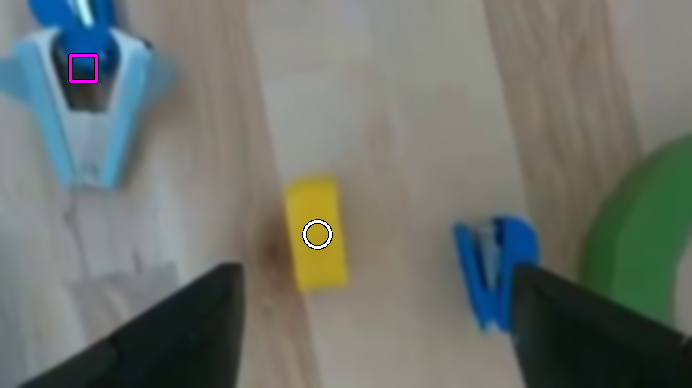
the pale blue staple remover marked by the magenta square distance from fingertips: 0.147m
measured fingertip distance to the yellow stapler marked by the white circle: 0.089m
